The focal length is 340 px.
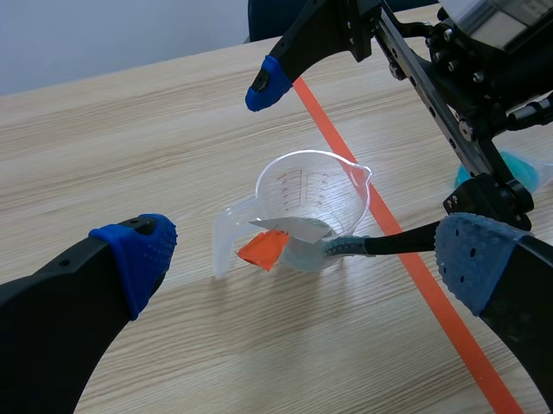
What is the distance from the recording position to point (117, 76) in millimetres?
524

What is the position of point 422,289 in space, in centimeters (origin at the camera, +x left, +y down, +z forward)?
(-13.5, 7.2, 32.0)

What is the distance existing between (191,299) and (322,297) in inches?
4.88

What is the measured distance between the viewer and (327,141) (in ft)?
1.423

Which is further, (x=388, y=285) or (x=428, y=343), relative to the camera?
(x=388, y=285)

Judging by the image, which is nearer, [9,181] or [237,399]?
[237,399]

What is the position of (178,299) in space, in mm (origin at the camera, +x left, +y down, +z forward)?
(96, 82, 321)

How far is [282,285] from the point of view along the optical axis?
0.326 metres

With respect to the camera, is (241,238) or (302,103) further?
(302,103)

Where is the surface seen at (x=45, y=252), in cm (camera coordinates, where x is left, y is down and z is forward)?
(24.5, 4.1, 35.2)

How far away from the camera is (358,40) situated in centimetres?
20.1

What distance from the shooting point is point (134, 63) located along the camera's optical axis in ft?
3.215

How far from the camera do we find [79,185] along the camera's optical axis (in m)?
0.401

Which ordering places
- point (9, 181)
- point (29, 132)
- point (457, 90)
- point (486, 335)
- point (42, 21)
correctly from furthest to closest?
1. point (42, 21)
2. point (29, 132)
3. point (9, 181)
4. point (486, 335)
5. point (457, 90)

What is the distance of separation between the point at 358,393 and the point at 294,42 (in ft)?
0.860

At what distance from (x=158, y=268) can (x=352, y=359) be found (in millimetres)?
233

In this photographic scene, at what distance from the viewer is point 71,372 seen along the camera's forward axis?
0.076 metres

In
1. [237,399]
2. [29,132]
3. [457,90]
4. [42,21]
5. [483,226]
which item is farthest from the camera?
[42,21]

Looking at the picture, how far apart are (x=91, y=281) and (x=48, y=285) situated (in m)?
0.012

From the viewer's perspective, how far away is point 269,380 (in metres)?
0.280

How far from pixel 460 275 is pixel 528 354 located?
0.025m

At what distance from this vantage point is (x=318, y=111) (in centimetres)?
46.6

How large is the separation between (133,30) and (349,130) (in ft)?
2.673
